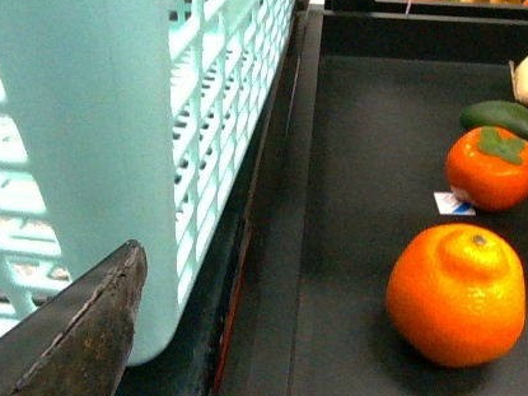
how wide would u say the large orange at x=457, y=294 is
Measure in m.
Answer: About 0.086 m
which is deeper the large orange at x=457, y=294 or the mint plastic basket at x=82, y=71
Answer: The large orange
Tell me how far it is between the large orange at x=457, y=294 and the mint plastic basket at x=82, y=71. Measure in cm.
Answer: About 25.9 cm
